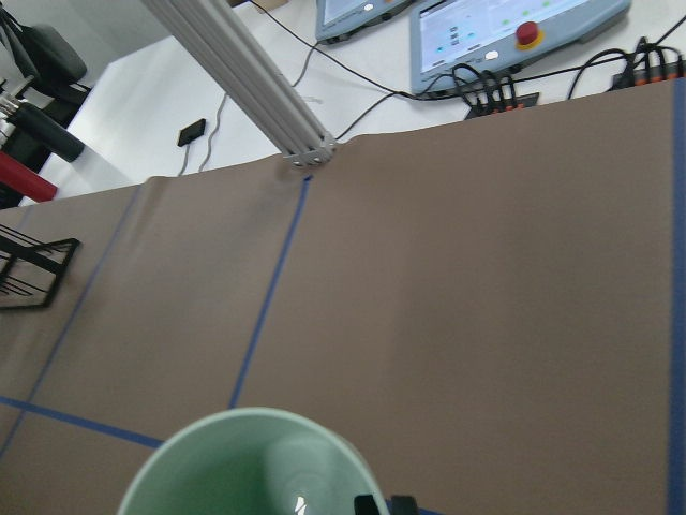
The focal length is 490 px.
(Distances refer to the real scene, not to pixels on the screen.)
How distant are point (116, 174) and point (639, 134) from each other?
44.09 inches

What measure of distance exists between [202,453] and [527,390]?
0.281 m

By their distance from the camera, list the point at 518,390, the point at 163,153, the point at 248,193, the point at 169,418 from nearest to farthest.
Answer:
the point at 518,390
the point at 169,418
the point at 248,193
the point at 163,153

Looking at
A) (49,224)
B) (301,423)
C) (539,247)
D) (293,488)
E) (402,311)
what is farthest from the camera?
(49,224)

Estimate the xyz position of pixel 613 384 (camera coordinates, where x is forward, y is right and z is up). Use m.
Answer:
(0.354, 0.194, -0.093)

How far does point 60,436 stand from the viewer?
2.106 ft

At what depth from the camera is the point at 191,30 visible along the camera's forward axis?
497 millimetres

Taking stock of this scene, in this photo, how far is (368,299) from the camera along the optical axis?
0.501 metres

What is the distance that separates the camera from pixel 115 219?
860mm

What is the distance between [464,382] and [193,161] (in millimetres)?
816

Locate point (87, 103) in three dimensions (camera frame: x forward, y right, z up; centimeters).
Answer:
(158.3, -82.0, 48.8)

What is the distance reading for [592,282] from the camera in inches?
15.61

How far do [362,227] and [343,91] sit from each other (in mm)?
429

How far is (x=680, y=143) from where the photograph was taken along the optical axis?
0.415m

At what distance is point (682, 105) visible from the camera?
430 millimetres

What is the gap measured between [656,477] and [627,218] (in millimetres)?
199

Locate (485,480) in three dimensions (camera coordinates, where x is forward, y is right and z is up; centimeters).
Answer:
(36.6, 10.5, -16.6)

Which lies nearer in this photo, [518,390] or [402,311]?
[518,390]

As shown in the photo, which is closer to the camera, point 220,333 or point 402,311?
point 402,311

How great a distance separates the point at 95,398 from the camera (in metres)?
0.644

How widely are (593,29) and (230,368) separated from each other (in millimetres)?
610

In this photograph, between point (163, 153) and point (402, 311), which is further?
point (163, 153)

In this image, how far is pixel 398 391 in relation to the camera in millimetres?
436
